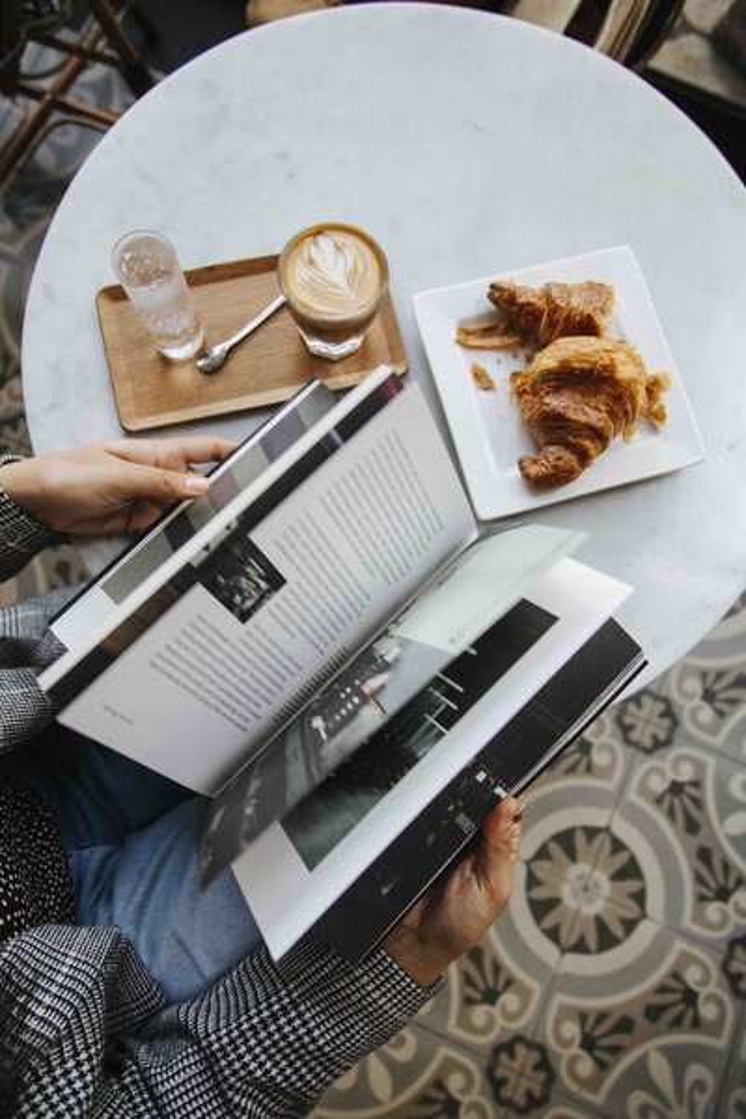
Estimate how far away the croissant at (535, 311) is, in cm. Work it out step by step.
Edges: (458, 327), (607, 325)
True size parallel to the image plane ≈ 17.0 cm
Size in the image = √((607 - 458)² + (327 - 325)²) = 149 px
Focal length ≈ 830 px
Depth = focal length · true size / size in the image = 830 · 17.0 / 149 = 94.7 cm
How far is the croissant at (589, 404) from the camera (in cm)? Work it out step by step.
Edges: (512, 385), (667, 386)
True size parallel to the image plane ≈ 16.8 cm
Size in the image = √((667 - 512)² + (386 - 385)²) = 155 px
Depth = focal length · true size / size in the image = 830 · 16.8 / 155 = 90.0 cm
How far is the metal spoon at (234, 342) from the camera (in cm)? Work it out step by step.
Edges: (199, 371), (285, 299)
True size parallel to the image plane ≈ 13.1 cm
Size in the image = √((285 - 199)² + (371 - 299)²) = 112 px
Depth = focal length · true size / size in the image = 830 · 13.1 / 112 = 97.1 cm
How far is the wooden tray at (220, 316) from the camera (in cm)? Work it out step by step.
Edges: (106, 367), (396, 310)
True size parallel to the image plane ≈ 35.0 cm
Size in the image = √((396 - 106)² + (367 - 310)²) = 296 px
Depth = focal length · true size / size in the image = 830 · 35.0 / 296 = 98.1 cm
